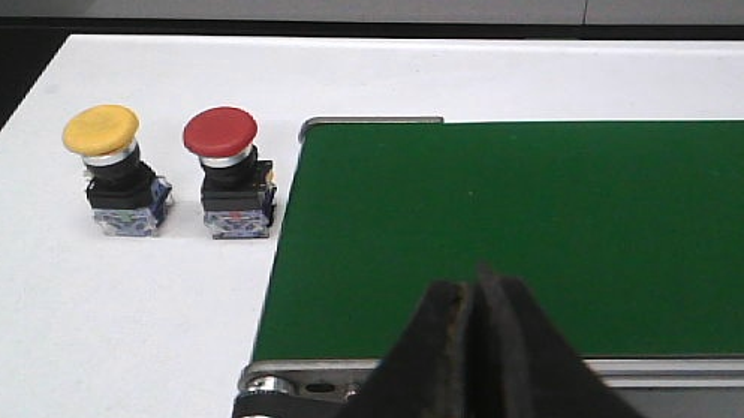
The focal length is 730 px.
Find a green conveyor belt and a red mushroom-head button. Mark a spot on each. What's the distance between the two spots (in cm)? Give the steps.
Green conveyor belt: at (653, 232), depth: about 34.9 cm
Red mushroom-head button: at (220, 131), depth: about 39.6 cm
Difference across the image: about 22.7 cm
Depth difference = 39.6 - 34.9 = 4.7 cm
Straight-line distance = sqrt(difference across the image^2 + depth difference^2) = sqrt(22.7^2 + 4.7^2) = 23.2 cm
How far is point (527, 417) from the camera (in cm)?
7.6
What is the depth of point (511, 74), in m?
0.56
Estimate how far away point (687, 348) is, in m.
0.30
